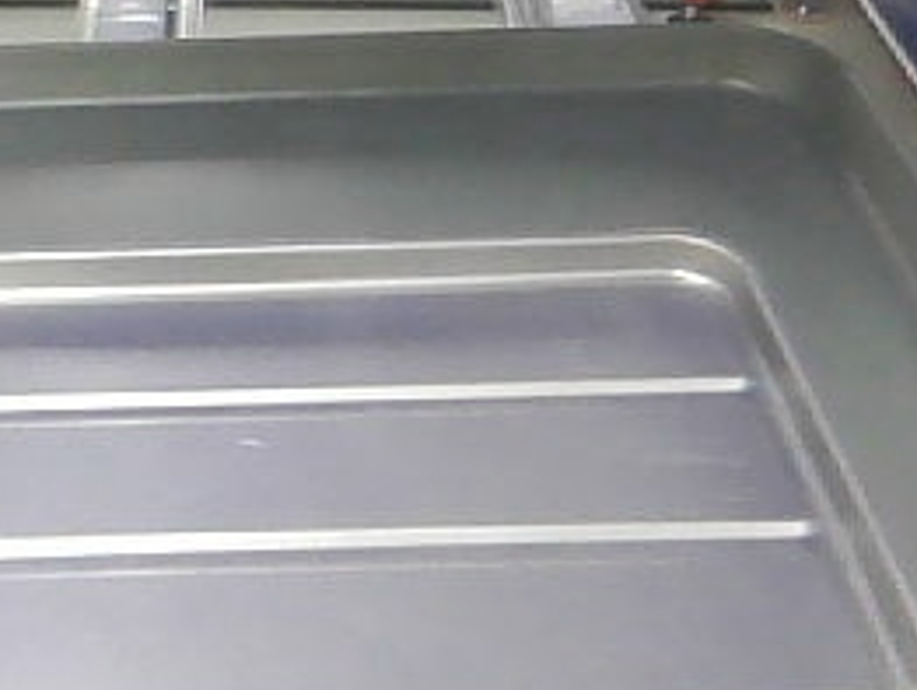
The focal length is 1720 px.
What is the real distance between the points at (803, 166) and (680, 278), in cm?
7.3
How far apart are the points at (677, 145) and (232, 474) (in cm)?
18.0
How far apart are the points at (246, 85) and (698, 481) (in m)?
0.19
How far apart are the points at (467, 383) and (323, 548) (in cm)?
6.0
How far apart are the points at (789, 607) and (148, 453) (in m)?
0.13
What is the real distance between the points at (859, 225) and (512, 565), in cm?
15.9
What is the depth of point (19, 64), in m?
0.50
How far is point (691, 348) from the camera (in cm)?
39.1
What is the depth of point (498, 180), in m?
0.46
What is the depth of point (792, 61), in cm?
48.8
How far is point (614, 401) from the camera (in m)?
0.38
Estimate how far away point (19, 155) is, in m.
0.48
